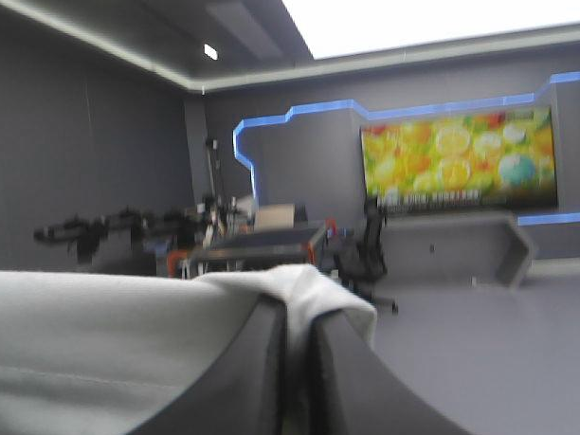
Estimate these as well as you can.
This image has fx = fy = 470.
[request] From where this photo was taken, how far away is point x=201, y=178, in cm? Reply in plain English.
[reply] In camera coordinates, point x=201, y=178 has a depth of 680 centimetres.
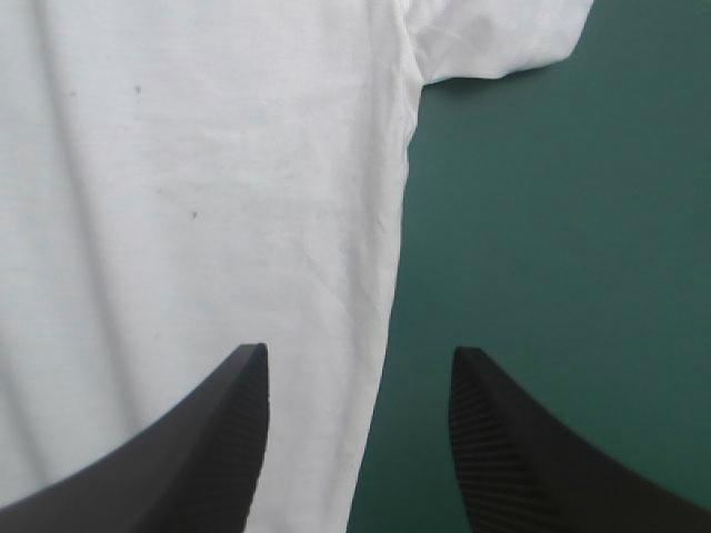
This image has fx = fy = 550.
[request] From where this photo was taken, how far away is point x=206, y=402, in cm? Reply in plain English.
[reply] In camera coordinates, point x=206, y=402 has a depth of 9 centimetres.
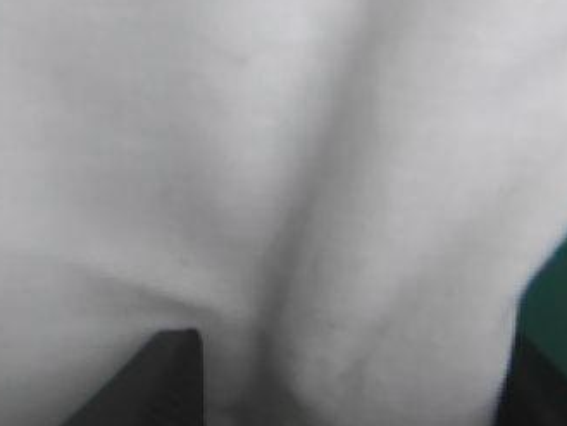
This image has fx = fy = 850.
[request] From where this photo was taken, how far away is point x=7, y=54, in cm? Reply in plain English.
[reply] In camera coordinates, point x=7, y=54 has a depth of 11 centimetres.
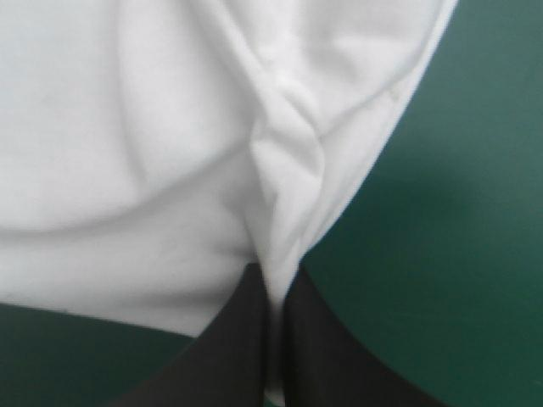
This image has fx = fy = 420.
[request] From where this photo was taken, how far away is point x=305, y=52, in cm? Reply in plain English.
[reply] In camera coordinates, point x=305, y=52 has a depth of 11 centimetres.
